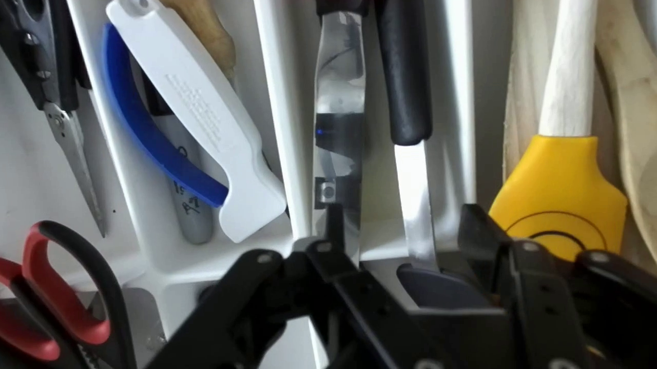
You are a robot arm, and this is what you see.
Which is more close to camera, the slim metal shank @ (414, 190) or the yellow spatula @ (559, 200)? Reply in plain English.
Looks like the yellow spatula.
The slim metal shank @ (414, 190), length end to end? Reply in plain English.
Around 6.1 centimeters long.
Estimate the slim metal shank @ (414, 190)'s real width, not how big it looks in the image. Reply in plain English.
About 1.5 centimeters, judging by the image.
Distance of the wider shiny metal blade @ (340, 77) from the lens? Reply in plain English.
It's about 20.5 centimeters away.
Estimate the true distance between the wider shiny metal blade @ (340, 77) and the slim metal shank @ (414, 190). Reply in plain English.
Around 7.3 centimeters, point to point.
